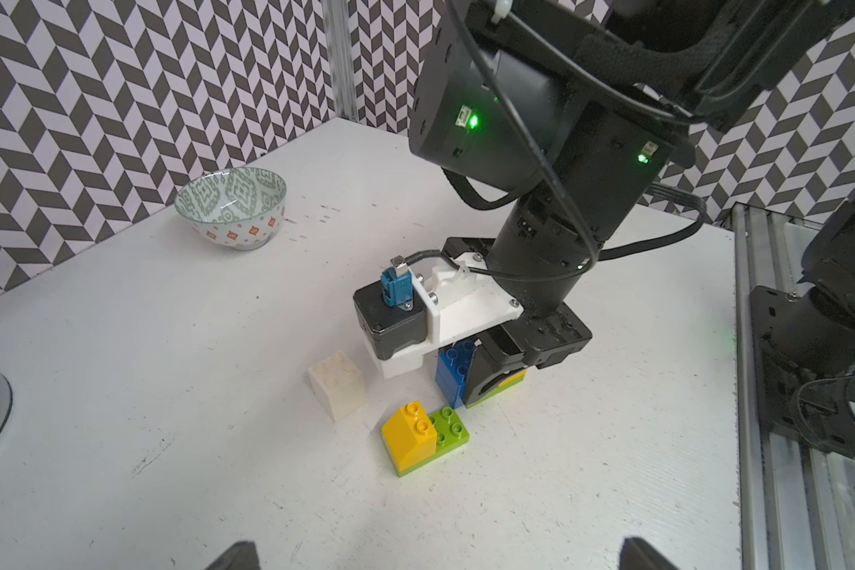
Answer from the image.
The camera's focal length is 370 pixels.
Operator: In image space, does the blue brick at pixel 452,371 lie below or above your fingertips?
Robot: Above
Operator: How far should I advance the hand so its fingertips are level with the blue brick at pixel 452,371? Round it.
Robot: 19cm
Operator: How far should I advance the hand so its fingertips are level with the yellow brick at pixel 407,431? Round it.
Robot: 14cm
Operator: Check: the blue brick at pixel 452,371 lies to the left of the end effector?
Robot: Nope
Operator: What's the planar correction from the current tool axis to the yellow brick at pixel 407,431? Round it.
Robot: Left by 1cm; down by 9cm
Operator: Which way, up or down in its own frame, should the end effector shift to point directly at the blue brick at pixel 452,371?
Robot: Down
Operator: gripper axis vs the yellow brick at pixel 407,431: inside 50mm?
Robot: Nope
